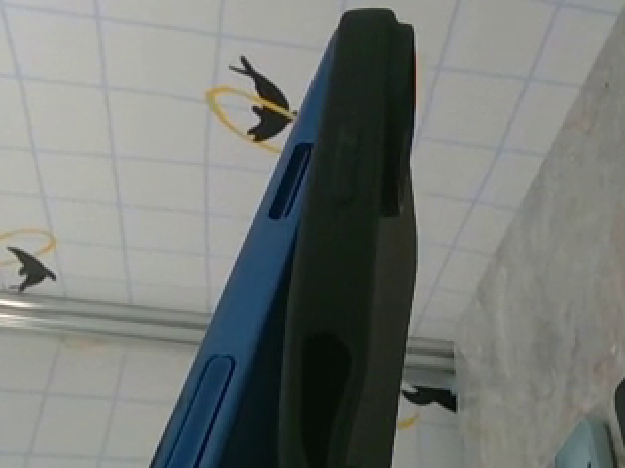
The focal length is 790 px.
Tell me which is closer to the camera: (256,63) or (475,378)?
(256,63)

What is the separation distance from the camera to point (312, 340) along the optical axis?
0.274 ft

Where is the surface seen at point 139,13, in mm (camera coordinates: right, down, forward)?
(-130, -166, 587)

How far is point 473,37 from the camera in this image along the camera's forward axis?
23.05 inches

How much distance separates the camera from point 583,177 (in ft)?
1.857

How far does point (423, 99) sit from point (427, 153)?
0.063 metres

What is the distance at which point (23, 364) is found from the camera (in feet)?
2.879

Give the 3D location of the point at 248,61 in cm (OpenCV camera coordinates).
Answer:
(-5.0, -13.6, 61.7)

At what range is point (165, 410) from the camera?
86.9 centimetres

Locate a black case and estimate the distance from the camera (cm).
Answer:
(356, 336), 8.4 cm

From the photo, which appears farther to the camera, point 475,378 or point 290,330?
point 475,378

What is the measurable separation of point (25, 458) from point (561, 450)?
1.823 ft

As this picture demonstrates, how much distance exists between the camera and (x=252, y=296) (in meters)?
0.092

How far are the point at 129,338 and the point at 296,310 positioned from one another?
84.7cm

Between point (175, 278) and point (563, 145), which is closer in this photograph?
point (563, 145)

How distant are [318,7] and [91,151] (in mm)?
262

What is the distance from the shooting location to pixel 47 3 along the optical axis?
0.584 meters

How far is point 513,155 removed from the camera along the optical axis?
2.234ft
